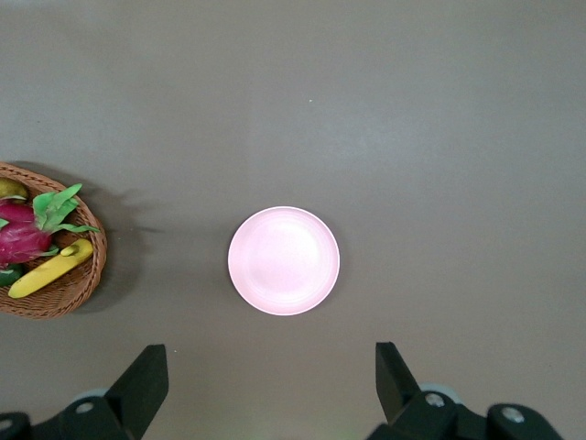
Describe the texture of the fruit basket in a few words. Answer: Woven, like brown wicker
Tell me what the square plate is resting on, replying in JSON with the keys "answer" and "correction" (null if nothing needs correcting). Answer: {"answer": "a plain grey surface", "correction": "the plate is round, not square"}
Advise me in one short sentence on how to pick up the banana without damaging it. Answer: Grip it gently around the middle so the soft fruit isn't bruised.
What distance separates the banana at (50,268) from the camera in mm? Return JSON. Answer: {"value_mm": 596}
